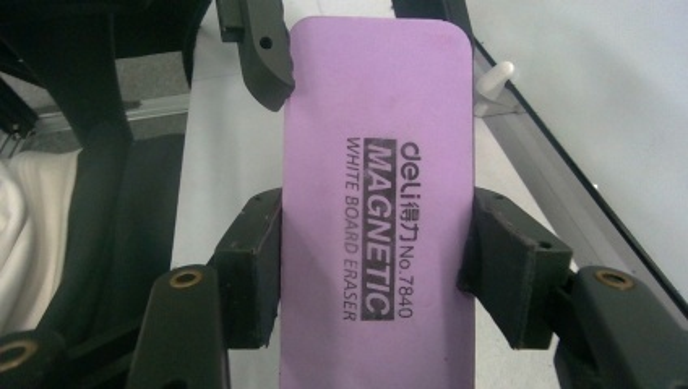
[INFO] range to the spot at pixel (x=635, y=67) (cm): 15.5
[INFO] range to the spot at pixel (x=584, y=122) (cm): 16.6
[INFO] range to the spot at pixel (x=610, y=38) (cm): 16.6
[INFO] range to the spot at pixel (x=542, y=362) (cm): 14.1
